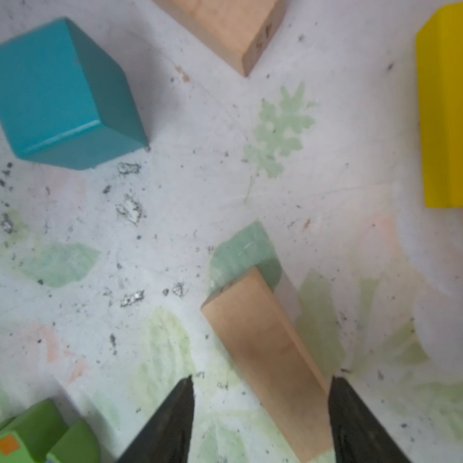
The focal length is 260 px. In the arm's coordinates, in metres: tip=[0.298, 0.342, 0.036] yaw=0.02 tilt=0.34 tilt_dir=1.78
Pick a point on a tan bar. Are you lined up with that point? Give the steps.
Tan bar: at (267, 352)
Spot straight below the gripper: (260, 378)
Gap right in the picture ≈ 0.003 m
Gap up in the picture ≈ 0.010 m
Picture right, in the arm's axes = (cos(yaw), sin(yaw)) = (cos(0.02), sin(0.02)) = (1.000, 0.020)
Picture up, in the arm's axes = (-sin(yaw), cos(yaw)) = (-0.020, 1.000)
Move = gap right × picture right + gap up × picture up = 0.003 × (1.000, 0.020) + 0.010 × (-0.020, 1.000) = (0.003, 0.010) m
New position = tip + move = (0.298, 0.342) + (0.003, 0.010) = (0.301, 0.352) m
Distance to move = √(0.003² + 0.010²) = 0.010 m
Lined up (within 0.02 m)? 0.010 < 0.02, so yes
